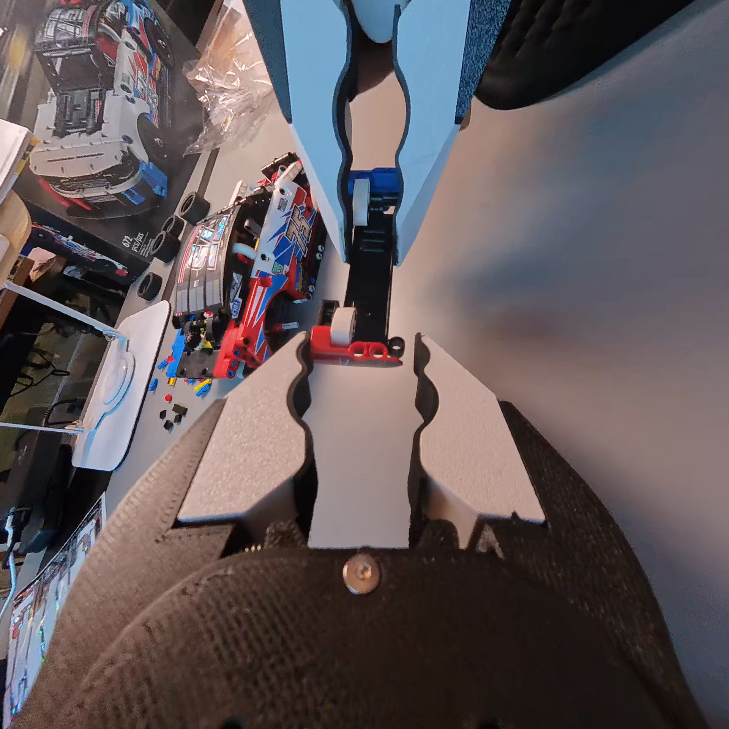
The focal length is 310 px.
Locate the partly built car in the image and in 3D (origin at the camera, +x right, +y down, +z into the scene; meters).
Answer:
(252, 284), at (-0.085, -0.061, 0.233)

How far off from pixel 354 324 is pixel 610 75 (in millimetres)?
219

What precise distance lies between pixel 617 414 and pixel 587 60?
213 mm

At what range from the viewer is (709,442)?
0.114 m

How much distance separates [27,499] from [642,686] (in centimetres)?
56.3

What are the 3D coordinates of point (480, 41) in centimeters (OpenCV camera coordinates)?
(4.2, -11.5, 10.9)

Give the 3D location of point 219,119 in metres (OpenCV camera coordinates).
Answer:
(-0.219, -0.370, 0.462)

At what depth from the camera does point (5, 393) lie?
1.211m

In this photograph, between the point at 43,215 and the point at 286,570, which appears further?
the point at 43,215

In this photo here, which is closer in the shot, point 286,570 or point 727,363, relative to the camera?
point 286,570

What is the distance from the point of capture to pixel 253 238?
0.294 m

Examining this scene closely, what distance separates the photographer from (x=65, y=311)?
387mm

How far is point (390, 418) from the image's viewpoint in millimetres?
189

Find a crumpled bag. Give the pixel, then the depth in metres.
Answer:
(224,87), 0.439 metres

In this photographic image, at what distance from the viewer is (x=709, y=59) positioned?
0.155 m

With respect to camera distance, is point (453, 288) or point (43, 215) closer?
point (453, 288)

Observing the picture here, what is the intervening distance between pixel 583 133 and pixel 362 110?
0.742 feet

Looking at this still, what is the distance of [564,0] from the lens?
7.54 inches

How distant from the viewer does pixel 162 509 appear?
6.3 centimetres
